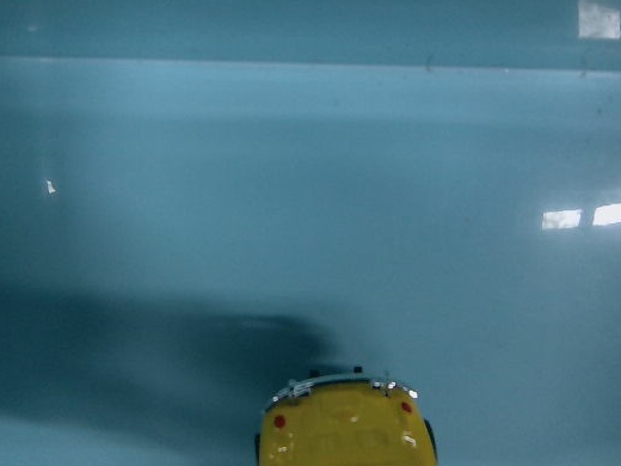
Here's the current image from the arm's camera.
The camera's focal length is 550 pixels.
**Question:** Determine the distance from the spot at pixel <480, 455> to the spot at pixel <149, 414>. (in millimetres)
**Answer:** 113 millimeters

**Question:** Camera distance of the spot at pixel <369, 259>? (in millimetres)
**Answer:** 175 millimeters

**Question:** Which is further off, the spot at pixel <480, 455> or the spot at pixel <47, 133>?
**Answer:** The spot at pixel <480, 455>

**Question:** Check: the spot at pixel <19, 439> nearer than 300 millimeters to camera?
**Answer:** Yes

**Question:** how far the spot at pixel <135, 356> from the spot at pixel <19, 439>
(in millimetres)
**Answer:** 52 millimeters

**Question:** Guess how far the spot at pixel <135, 356> is from the lens. (in millimetres)
**Answer:** 182 millimeters

**Question:** Estimate the camera's range to the spot at pixel <149, 414>. (in millimetres)
**Answer:** 186 millimeters

